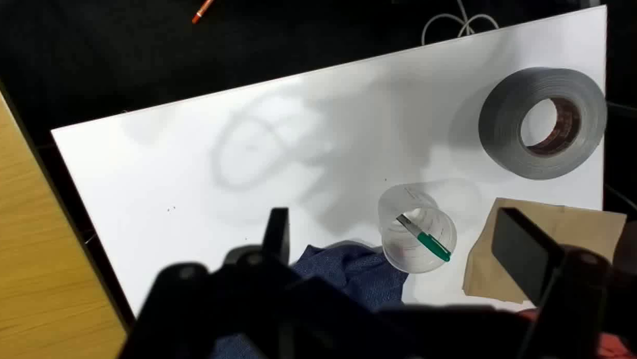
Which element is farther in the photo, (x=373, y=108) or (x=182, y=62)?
(x=182, y=62)

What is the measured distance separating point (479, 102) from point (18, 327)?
0.78 metres

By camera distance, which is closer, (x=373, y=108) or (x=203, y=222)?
(x=373, y=108)

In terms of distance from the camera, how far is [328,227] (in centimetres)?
58.1

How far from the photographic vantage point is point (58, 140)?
519mm

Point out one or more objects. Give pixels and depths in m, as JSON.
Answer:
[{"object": "white table", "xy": [165, 173], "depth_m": 0.542}, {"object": "cup", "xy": [394, 199], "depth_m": 0.503}, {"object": "grey tape roll", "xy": [544, 124], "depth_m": 0.542}, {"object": "pen", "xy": [431, 245], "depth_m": 0.487}]

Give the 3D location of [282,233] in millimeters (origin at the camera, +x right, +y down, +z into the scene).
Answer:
(-13, 19, 131)

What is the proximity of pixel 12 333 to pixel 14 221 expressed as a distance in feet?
0.67

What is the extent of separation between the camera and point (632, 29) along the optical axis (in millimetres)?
1261

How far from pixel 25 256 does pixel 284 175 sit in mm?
400

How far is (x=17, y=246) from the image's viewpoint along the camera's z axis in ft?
1.82

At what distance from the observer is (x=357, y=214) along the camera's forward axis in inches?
22.63

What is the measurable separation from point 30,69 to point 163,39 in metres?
0.43

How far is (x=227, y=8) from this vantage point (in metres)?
1.17

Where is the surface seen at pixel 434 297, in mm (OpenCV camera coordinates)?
(192, 195, 630)

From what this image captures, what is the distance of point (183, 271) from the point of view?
0.10 meters

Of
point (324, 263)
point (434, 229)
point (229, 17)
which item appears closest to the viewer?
point (434, 229)

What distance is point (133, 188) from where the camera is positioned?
1.796ft
